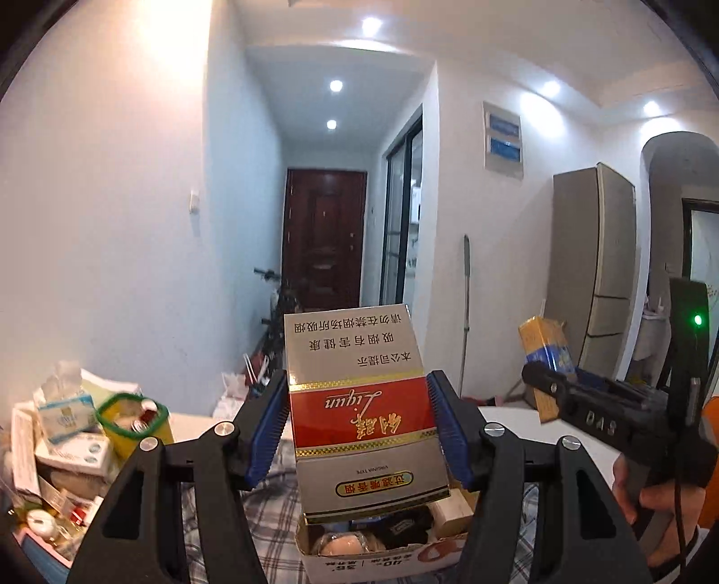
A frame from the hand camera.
Camera-to-spot at pixel 484,214 range in m? 1.50 metres
Camera-to-spot at pixel 193,203 range in m? 1.06 metres
Camera-to-spot at pixel 446,364 range in m? 1.65 metres
Camera-to-spot at pixel 205,286 range in m? 1.31 metres
Camera-to-spot at pixel 356,289 range in m? 4.27 metres
Camera-to-spot at pixel 349,422 range in m? 0.09 metres
distance from the spot at pixel 205,286 to the spot at pixel 469,384 in m? 1.73 metres
